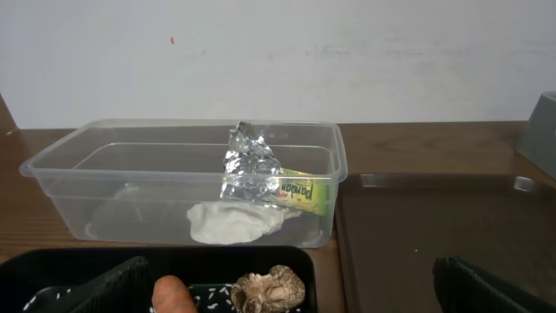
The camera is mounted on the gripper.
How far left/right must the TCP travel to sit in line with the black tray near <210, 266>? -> Left: 7.9 cm
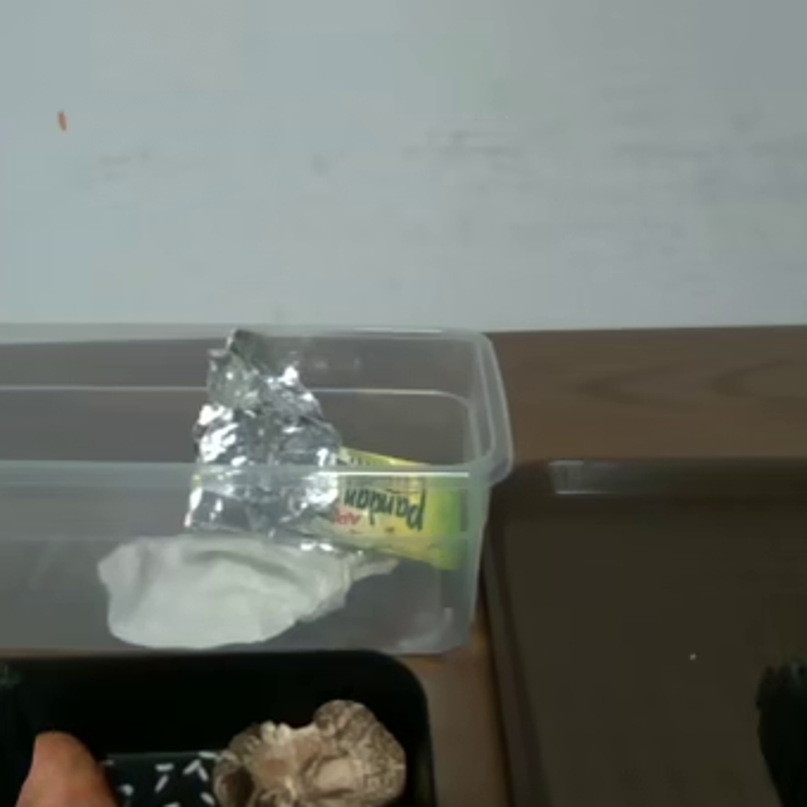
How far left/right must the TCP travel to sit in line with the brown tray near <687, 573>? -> Right: 13.8 cm
